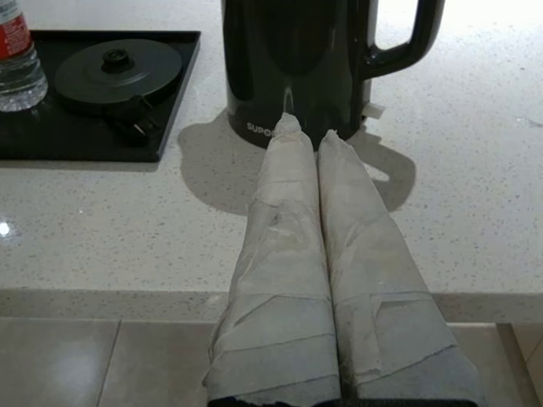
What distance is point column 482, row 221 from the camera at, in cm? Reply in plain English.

Point column 482, row 221 appears at a camera distance of 39.9 centimetres.

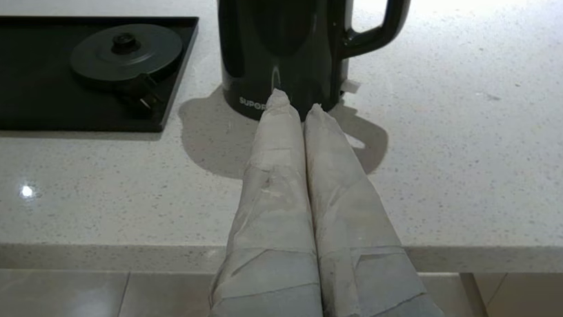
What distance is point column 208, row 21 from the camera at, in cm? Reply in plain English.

Point column 208, row 21 appears at a camera distance of 63.4 centimetres.

